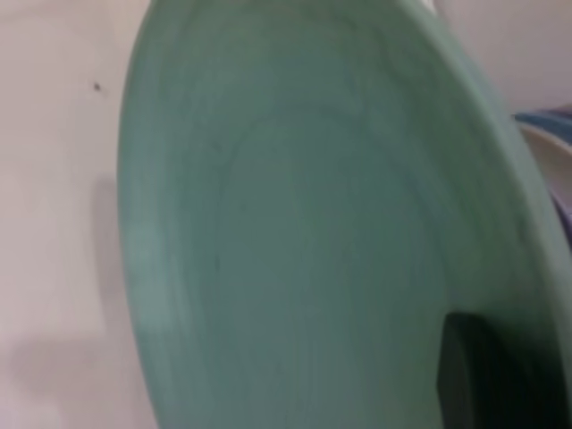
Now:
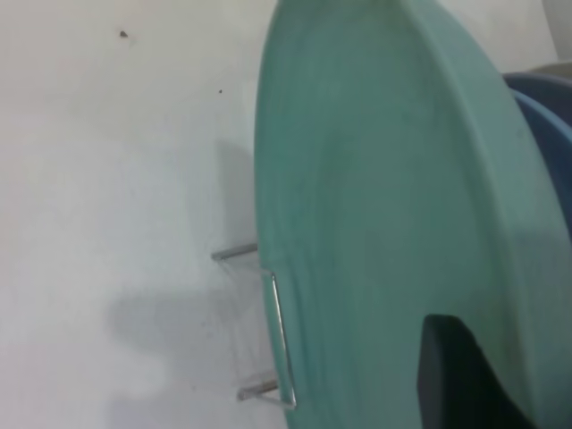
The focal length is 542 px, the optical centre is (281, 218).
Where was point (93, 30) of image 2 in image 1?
[65, 73]
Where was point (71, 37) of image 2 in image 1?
[44, 78]
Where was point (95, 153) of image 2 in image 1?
[68, 184]
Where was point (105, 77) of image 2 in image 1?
[77, 115]
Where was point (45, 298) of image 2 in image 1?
[21, 320]
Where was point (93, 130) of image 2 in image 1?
[66, 163]
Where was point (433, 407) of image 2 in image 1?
on the gripper
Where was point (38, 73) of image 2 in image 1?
[14, 111]
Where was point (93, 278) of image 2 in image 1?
[66, 300]
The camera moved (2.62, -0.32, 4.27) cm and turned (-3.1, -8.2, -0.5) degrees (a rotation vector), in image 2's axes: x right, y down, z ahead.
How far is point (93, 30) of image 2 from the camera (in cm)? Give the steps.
In image 1: (65, 73)
Lens distortion: small
Without the rotation = (65, 73) rotated by (3.1, 8.2, 0.5) degrees = (149, 47)
Disparity in x = 149 - 93 = 56 px
Pixels from centre = 149 - 281 = -132 px
Depth = (focal length * move right - pixels from centre * move ahead) / disparity = (542 * 2.62 - (-132) * 4.27) / 56 = (1420.04 - (-563.64)) / 56 = 1983.68 / 56 = 35.4 cm
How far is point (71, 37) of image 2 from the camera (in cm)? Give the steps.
In image 1: (44, 78)
Lens distortion: small
Without the rotation = (44, 78) rotated by (3.1, 8.2, 0.5) degrees = (130, 52)
Disparity in x = 130 - 71 = 59 px
Pixels from centre = 130 - 281 = -151 px
Depth = (focal length * move right - pixels from centre * move ahead) / disparity = (542 * 2.62 - (-151) * 4.27) / 59 = (1420.04 - (-644.77)) / 59 = 2064.81 / 59 = 35.0 cm
